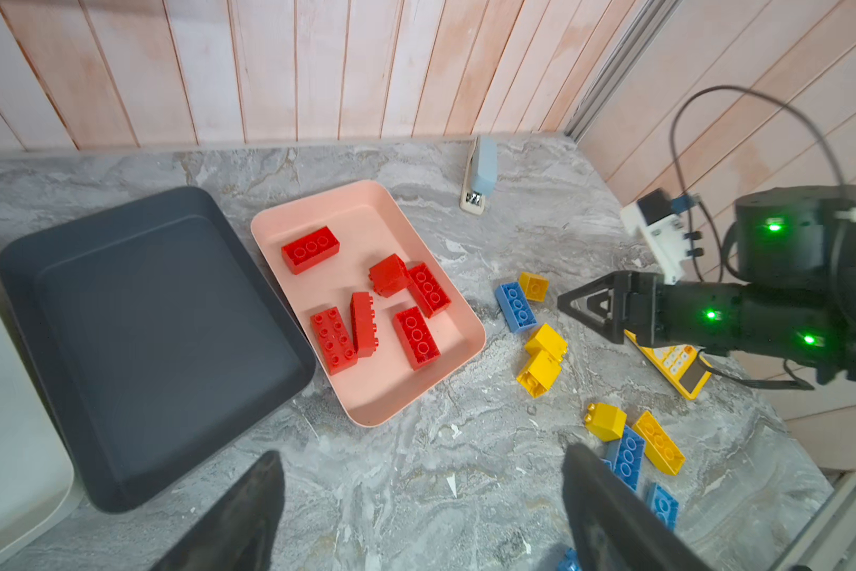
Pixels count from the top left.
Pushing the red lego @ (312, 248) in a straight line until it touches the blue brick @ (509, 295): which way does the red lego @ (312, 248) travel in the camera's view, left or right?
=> right
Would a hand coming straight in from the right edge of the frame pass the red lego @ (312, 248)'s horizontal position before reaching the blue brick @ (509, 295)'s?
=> no
